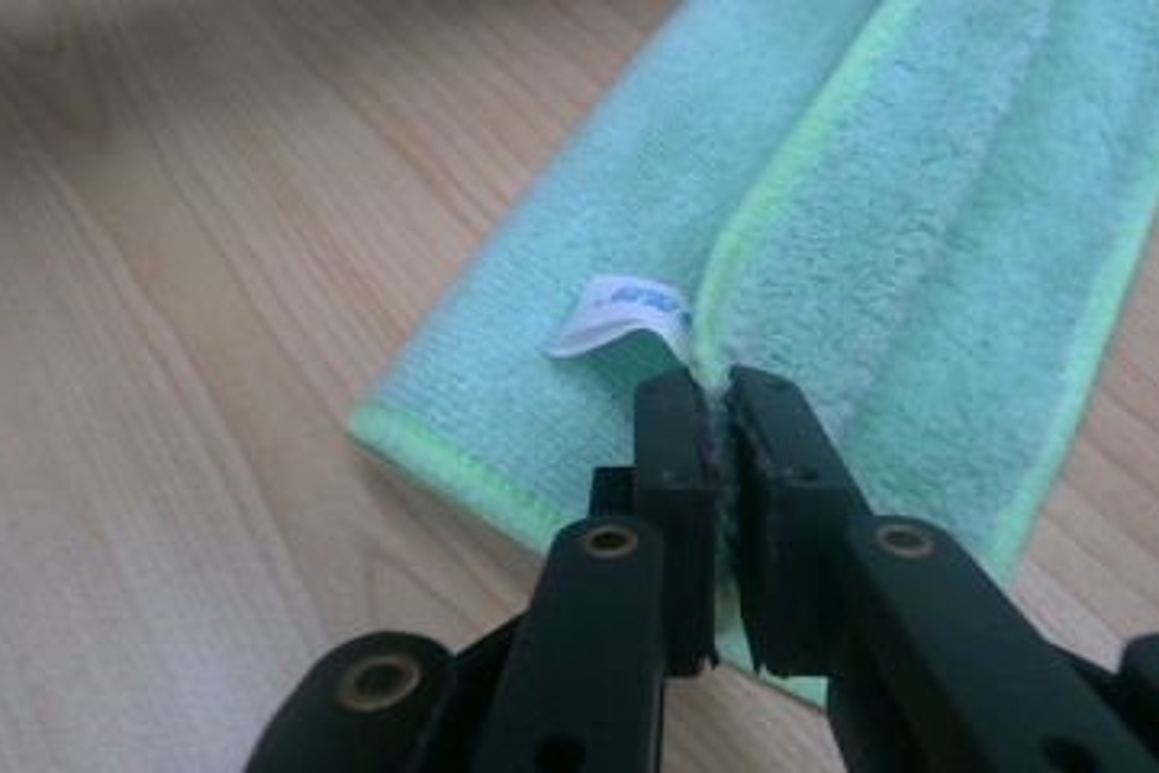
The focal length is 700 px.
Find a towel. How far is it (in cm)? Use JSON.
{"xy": [870, 169], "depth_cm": 14.8}
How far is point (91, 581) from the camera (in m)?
0.13
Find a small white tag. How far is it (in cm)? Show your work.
Pixel: (629, 304)
Opposite edges: (573, 315), (692, 320)
Span in pixels = √((692 − 573)² + (320 − 315)²) = 119 px
Physical span ≈ 2.3 cm
Depth = focal length × physical span ÷ span in pixels = 700 × 2.3 ÷ 119 = 13.5 cm
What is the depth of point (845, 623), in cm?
7.1
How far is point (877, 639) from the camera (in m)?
0.06
